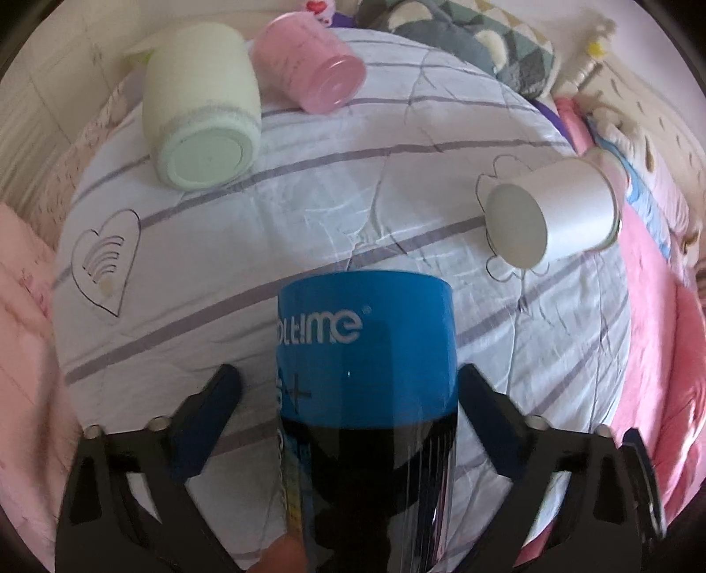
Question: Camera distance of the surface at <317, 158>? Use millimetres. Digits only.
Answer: 152

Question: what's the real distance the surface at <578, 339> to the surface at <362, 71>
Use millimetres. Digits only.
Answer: 246

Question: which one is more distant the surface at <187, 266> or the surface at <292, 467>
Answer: surface at <187, 266>

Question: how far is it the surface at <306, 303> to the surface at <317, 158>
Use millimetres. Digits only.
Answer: 114

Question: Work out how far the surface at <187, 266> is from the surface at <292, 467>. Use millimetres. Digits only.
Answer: 107

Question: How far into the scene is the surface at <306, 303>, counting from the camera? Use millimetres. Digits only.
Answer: 75

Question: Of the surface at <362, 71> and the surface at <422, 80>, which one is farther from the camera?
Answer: surface at <422, 80>

